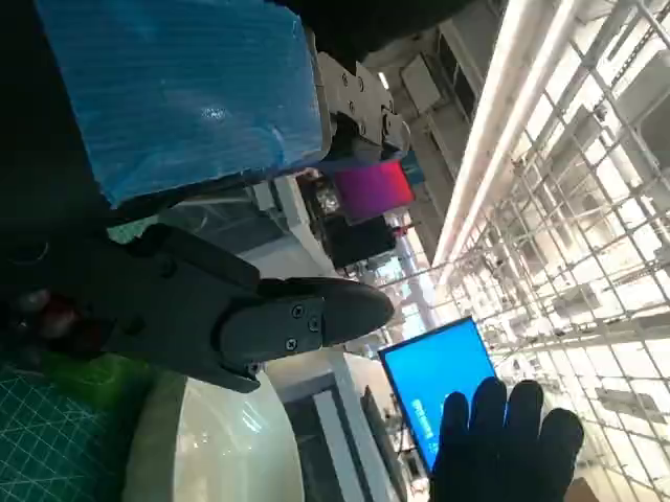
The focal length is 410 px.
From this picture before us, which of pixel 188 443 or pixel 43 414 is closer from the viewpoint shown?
pixel 43 414

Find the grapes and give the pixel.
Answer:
(42, 315)

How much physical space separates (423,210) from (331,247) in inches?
145.09

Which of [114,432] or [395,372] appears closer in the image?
[114,432]

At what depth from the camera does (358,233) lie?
225.6cm

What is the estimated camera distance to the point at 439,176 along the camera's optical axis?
5.542 meters

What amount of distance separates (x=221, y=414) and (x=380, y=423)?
1.218 metres

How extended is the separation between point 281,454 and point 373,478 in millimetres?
964

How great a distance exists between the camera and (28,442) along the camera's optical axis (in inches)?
8.44

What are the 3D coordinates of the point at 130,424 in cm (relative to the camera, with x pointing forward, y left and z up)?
(29.9, 14.9, -12.6)

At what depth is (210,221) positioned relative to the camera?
1904 mm

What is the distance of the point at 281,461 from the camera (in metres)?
0.459

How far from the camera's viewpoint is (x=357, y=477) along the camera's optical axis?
1290 millimetres

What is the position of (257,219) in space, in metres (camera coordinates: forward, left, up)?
(2.027, 0.378, 0.170)

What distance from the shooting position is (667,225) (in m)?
3.303

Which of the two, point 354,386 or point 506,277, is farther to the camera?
point 506,277

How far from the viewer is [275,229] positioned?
6.422ft

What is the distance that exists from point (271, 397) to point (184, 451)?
0.127 meters
